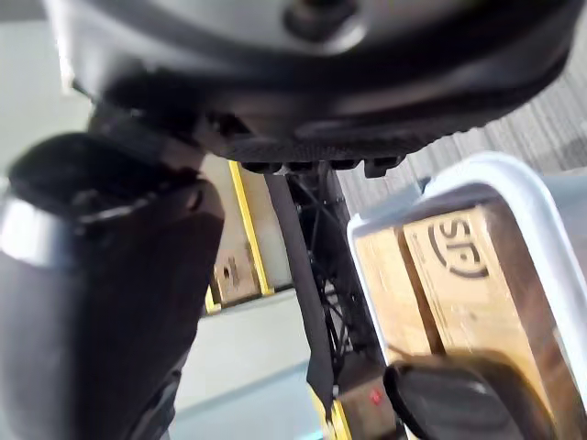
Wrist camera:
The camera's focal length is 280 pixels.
**How far is the spot at (x=89, y=265) from me, looking through this camera (centimetres)? A rough figure will do.**
5 cm

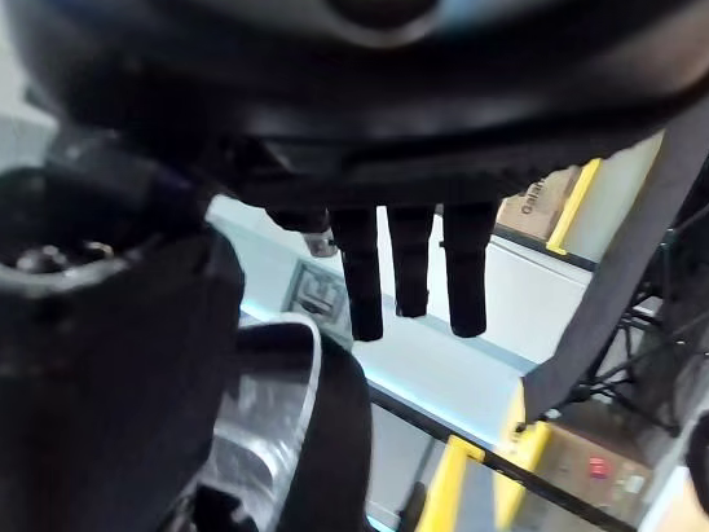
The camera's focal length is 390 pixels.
**How far is the spot at (x=44, y=184) from me, looking through this camera (centimetres)? A rough figure will do.**
6 cm

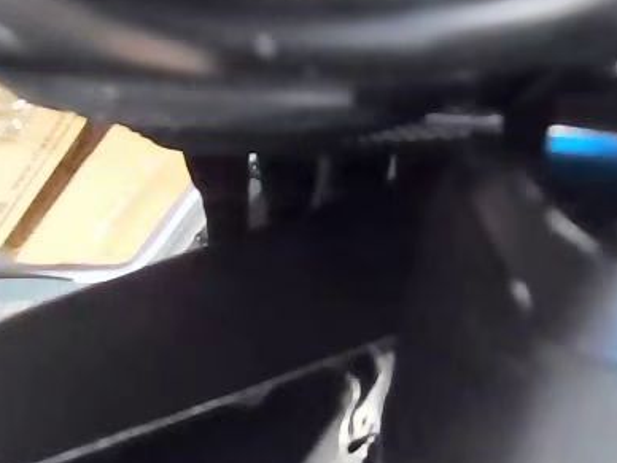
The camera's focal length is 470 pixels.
**How far is the spot at (x=353, y=371) from me, looking through this camera (centimetres)? A rough figure will do.**
10 cm

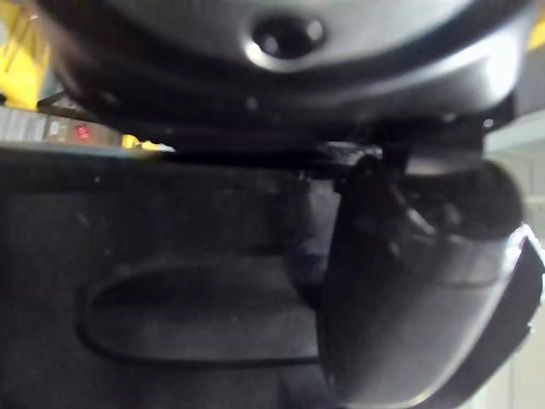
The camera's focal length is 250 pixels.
**How far is the spot at (x=50, y=308) from me, looking through this camera (centimetres)? A rough figure will do.**
7 cm

